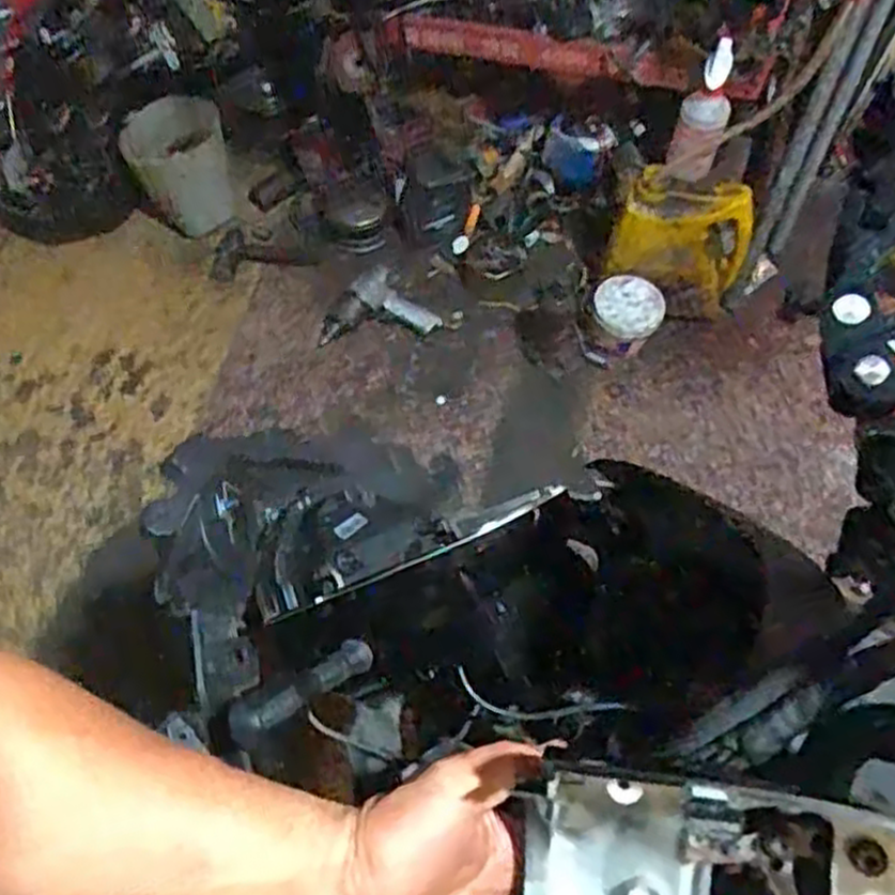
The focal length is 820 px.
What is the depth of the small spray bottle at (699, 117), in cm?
131.0
